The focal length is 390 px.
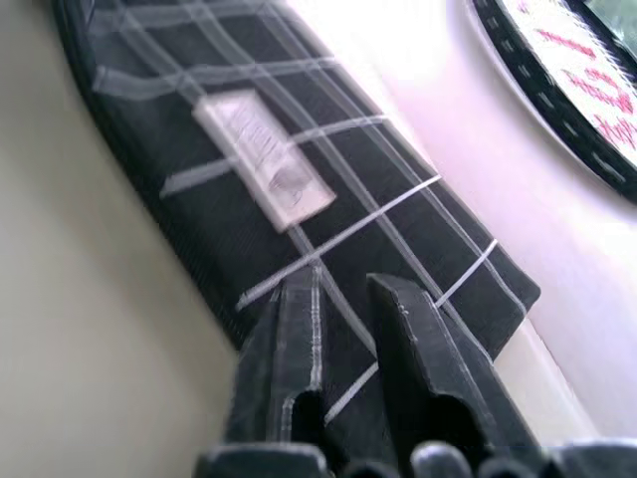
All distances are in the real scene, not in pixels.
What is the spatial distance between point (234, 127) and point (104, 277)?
6.6 centimetres

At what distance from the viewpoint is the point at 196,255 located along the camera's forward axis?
0.12 m

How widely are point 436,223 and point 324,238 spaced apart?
0.06 metres

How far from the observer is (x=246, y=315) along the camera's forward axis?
11.2 centimetres

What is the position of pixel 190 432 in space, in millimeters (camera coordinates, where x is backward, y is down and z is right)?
(-106, 53, -34)

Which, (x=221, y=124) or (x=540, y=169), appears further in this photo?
(x=540, y=169)

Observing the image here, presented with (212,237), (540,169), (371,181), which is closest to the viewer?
(212,237)

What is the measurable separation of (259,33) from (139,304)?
129 mm

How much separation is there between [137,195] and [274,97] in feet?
0.23

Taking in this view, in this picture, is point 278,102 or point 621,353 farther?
point 621,353

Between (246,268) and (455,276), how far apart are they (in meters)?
0.09

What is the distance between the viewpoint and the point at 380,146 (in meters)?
0.18

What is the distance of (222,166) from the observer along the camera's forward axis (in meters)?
0.13

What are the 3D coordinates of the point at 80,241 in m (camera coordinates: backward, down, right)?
(-0.118, 0.001, -0.071)

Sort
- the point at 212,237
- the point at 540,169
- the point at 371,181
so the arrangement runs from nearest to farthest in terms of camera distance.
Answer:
the point at 212,237 < the point at 371,181 < the point at 540,169

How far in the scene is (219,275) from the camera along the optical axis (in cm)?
11.5

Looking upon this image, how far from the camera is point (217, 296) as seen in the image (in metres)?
0.11

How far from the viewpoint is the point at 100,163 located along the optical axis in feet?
0.44

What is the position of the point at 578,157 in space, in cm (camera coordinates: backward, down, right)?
(-31.1, -6.5, 21.2)

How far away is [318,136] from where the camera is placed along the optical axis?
16.1 centimetres

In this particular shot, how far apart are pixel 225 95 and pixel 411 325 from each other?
114 mm

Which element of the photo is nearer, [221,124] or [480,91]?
[221,124]

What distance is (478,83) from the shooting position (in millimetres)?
317
